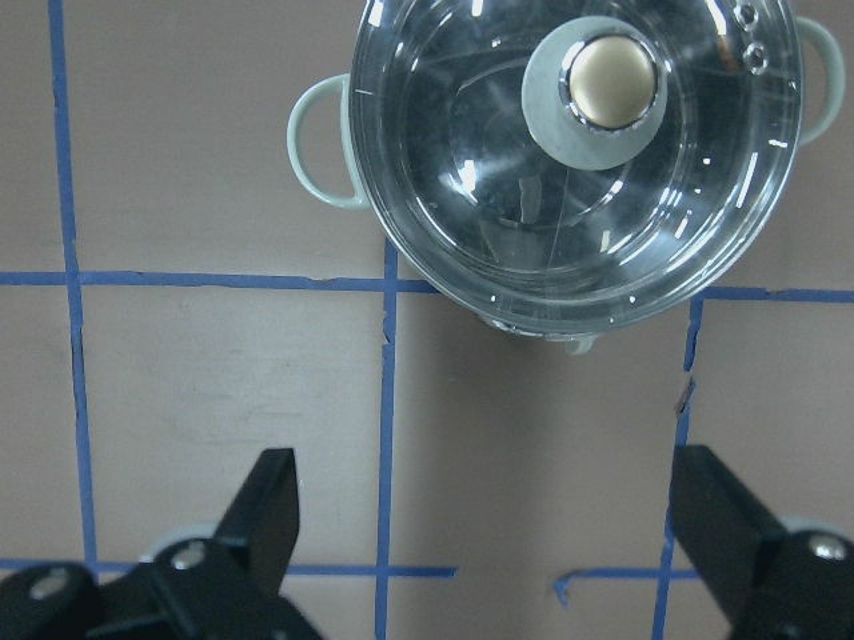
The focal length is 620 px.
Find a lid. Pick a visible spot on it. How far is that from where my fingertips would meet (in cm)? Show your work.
Where the fingertips would meet: pixel (482, 469), depth ~ 15.9 cm
Lid: pixel (507, 200), depth ~ 43.4 cm
Ahead = object depth - fingertip depth = 43.4 - 15.9 = 27.5 cm
Right of the fingertips ~ 3.7 cm
Down from the fingertips ~ -12.0 cm
Distance = sqrt(ahead**2 + right**2 + down**2) = sqrt(27.5**2 + 3.7**2 + (-12.0)**2) = 30.2 cm
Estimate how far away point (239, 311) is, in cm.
48.1
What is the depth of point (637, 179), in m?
0.418
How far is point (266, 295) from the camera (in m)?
0.480
